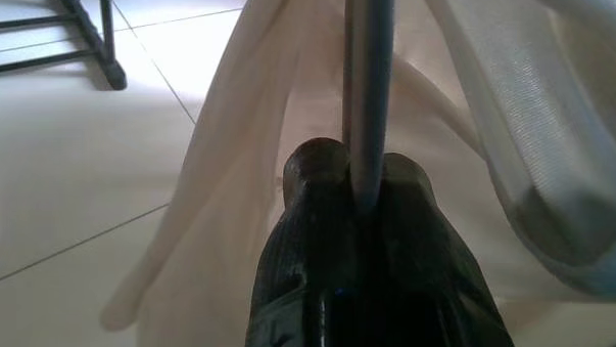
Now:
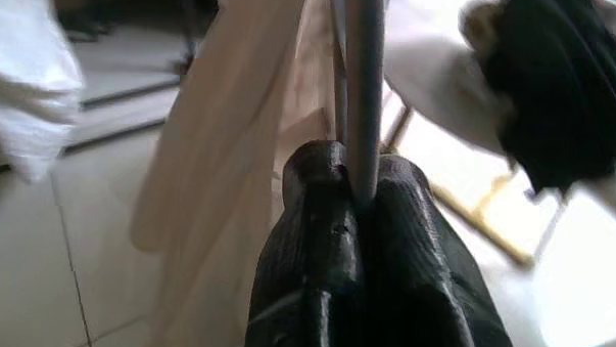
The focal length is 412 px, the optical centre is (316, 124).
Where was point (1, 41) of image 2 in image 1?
out of view
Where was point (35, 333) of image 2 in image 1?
out of view
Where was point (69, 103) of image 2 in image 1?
out of view
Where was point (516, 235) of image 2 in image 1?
hidden
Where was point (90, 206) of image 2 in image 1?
out of view
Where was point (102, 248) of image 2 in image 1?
out of view
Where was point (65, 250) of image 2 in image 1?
out of view
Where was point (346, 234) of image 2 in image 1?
on the gripper
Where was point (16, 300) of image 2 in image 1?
out of view
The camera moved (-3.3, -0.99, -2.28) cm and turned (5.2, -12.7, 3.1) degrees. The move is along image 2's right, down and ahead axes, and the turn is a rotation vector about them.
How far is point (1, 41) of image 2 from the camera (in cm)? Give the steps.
Same point in image 1: out of view, so can't triangulate
Depth by eye ≈ 60.5 cm
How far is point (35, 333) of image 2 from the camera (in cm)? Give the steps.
Same point in image 1: out of view, so can't triangulate
Depth by eye ≈ 77.5 cm
